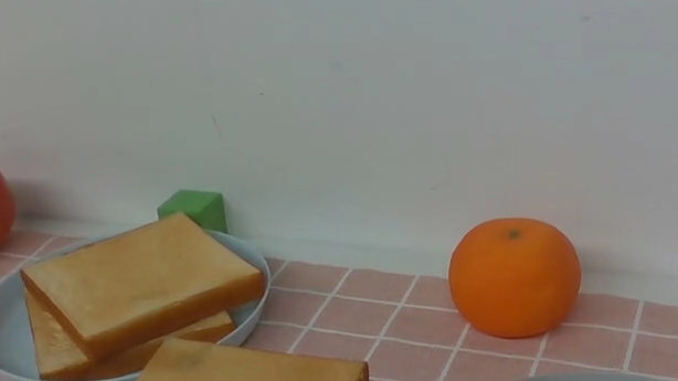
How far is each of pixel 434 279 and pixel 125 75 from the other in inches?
10.30

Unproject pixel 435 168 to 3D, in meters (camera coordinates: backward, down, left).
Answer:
(-0.657, -0.014, -0.063)

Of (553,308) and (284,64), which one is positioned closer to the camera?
(553,308)

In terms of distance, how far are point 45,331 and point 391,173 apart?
0.243 metres

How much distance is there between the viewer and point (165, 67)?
69.9 cm

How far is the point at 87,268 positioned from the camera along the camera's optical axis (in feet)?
2.063

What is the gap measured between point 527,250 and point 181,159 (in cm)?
28.1

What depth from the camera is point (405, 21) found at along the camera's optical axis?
0.618m

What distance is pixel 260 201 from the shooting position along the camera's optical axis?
2.376ft

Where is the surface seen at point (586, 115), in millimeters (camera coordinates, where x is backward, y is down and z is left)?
(-602, -45, -148)

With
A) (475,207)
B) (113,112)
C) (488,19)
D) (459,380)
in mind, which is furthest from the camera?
(113,112)

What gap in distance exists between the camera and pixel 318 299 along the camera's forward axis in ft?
2.127

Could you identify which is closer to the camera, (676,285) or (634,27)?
(634,27)

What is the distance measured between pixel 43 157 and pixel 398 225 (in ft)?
0.948

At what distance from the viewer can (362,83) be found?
2.126ft

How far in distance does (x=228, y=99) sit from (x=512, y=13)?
0.682 feet

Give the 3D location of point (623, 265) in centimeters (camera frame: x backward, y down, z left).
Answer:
(-63.8, 4.8, -18.2)

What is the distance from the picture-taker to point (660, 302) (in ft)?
1.992

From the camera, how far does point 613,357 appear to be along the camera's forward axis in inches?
22.06

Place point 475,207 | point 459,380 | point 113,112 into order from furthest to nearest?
1. point 113,112
2. point 475,207
3. point 459,380

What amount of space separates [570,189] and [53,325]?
33.1cm

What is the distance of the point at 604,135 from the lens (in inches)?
23.78

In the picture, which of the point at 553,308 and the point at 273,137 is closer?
the point at 553,308
